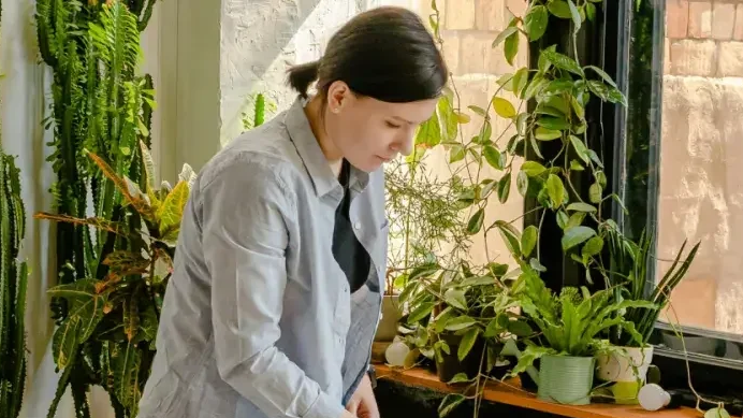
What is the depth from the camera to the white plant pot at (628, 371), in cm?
290.2
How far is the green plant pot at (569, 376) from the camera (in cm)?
289.1
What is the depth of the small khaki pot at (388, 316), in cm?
342.8
